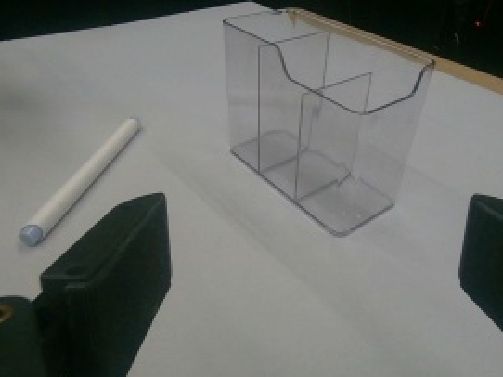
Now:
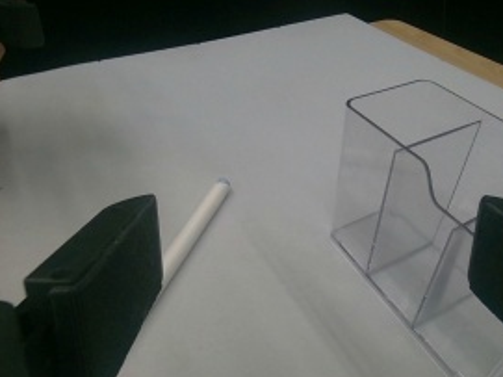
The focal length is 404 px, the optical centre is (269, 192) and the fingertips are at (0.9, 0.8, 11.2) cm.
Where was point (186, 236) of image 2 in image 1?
[98, 157]
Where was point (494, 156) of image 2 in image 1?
[342, 57]
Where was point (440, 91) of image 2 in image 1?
[301, 13]
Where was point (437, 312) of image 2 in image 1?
[314, 191]
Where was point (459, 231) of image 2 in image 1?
[310, 95]
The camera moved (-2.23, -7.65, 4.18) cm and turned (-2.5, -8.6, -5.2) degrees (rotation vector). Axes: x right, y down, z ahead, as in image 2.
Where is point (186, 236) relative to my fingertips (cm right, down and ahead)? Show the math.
Match in image 1: (98, 157)
Lens distortion: small
With the camera's turn undone = (98, 157) rotated by (2.5, 8.6, 5.2) degrees = (169, 129)
Shift in y = 129 - 236 = -107 px
Pixels from centre = 129 - 192 = -63 px
Depth = (focal length * move down - pixels from centre * move ahead) / shift = (404 * (-7.65) - (-63) * 4.18) / (-107) = (-3090.6 - (-263.34)) / (-107) = -2827.26 / (-107) = 26.4 cm
Right of the camera = (x - centre x) * depth / focal length = (186 - 269) * 26.4 / 404 = -5.4 cm
Down from the camera = (y - centre y) * depth / focal length = (236 - 192) * 26.4 / 404 = 2.9 cm
From the fingertips = (right, down, depth) - fingertips = (-5.4, 2.9, 26.4) - (0.9, 0.8, 11.2) = (-6.3, 2.1, 15.2) cm
Between the fingers? no
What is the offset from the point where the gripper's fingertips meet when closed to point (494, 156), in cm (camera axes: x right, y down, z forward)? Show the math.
Match in image 1: (342, 57)
Lens distortion: small
With the camera's turn undone = (342, 57) rotated by (2.5, 8.6, 5.2) degrees = (422, 41)
Shift in y = 41 - 156 = -115 px
Pixels from centre = 41 - 192 = -151 px
Depth = (focal length * move down - pixels from centre * move ahead) / shift = (404 * (-7.65) - (-151) * 4.18) / (-115) = (-3090.6 - (-631.18)) / (-115) = -2459.42 / (-115) = 21.4 cm
Right of the camera = (x - centre x) * depth / focal length = (494 - 269) * 21.4 / 404 = 11.9 cm
Down from the camera = (y - centre y) * depth / focal length = (156 - 192) * 21.4 / 404 = -1.9 cm
From the fingertips = (right, down, depth) - fingertips = (11.9, -1.9, 21.4) - (0.9, 0.8, 11.2) = (11.0, -2.7, 10.2) cm
Between the fingers? no
